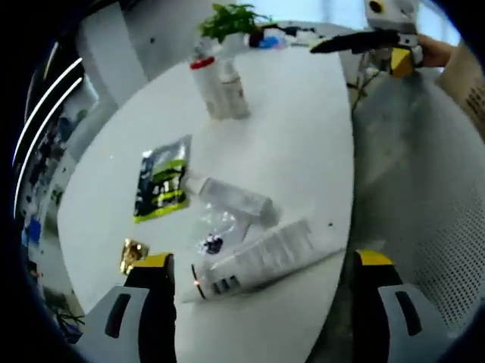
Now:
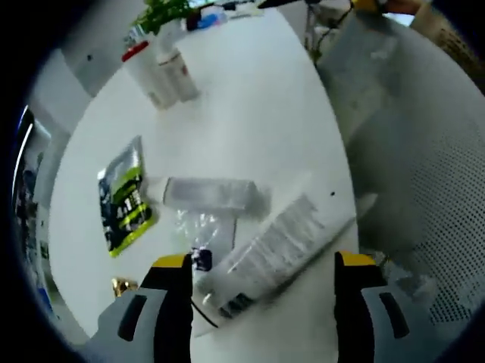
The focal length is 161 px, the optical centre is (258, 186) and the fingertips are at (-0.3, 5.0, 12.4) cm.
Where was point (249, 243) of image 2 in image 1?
[253, 242]
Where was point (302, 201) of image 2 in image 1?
[302, 224]
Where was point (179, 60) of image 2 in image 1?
[238, 83]
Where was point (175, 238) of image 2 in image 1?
[197, 224]
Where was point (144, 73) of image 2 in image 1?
[207, 85]
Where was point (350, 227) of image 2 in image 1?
[337, 254]
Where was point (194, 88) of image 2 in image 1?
[246, 109]
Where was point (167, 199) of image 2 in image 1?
[202, 193]
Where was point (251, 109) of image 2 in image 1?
[287, 140]
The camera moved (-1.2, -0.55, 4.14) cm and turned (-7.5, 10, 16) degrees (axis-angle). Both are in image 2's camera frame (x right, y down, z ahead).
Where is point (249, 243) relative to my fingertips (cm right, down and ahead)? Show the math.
In image 1: (253, 242)
Lens distortion: small
With the camera's turn undone = (253, 242) rotated by (7.5, -10, -16) degrees = (238, 223)
Disparity in y = 223 − 243 = -20 px
Pixels from centre = 223 − 186 = 37 px
Depth = (focal length × move down − pixels from centre × move ahead) / disparity = (161 × (-0.55) − 37 × 4.14) / (-20) = (-88.55 − 153.18) / (-20) = -241.73 / (-20) = 12.1 cm
Right of the camera ≈ -0.7 cm
Down from the camera ≈ 4.5 cm
Offset = (right, down, depth) − fingertips = (-0.7, 4.5, 12.1) − (-0.3, 5.0, 12.4) = (-0.4, -0.5, -0.3) cm
Is that point where the fingertips would close? yes
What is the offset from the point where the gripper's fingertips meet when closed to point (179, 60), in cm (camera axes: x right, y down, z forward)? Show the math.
In image 1: (238, 83)
Lens distortion: too large to triangulate
Depth ≈ 14.8 cm
Right of the camera ≈ -10.8 cm
Down from the camera ≈ -17.2 cm
Offset = (right, down, depth) − fingertips = (-10.8, -17.2, 14.8) − (-0.3, 5.0, 12.4) = (-10.5, -22.2, 2.4) cm
Is that point where the fingertips would close? no
